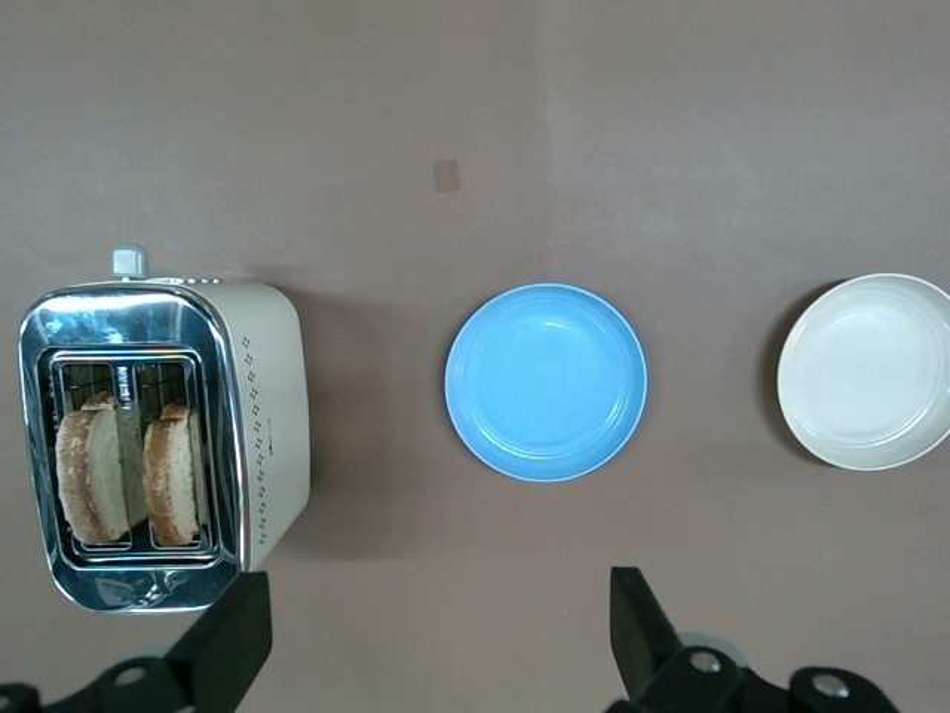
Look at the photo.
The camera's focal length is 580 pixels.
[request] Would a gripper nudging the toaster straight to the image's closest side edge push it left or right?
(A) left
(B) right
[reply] A
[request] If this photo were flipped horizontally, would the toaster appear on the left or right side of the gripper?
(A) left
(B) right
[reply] B
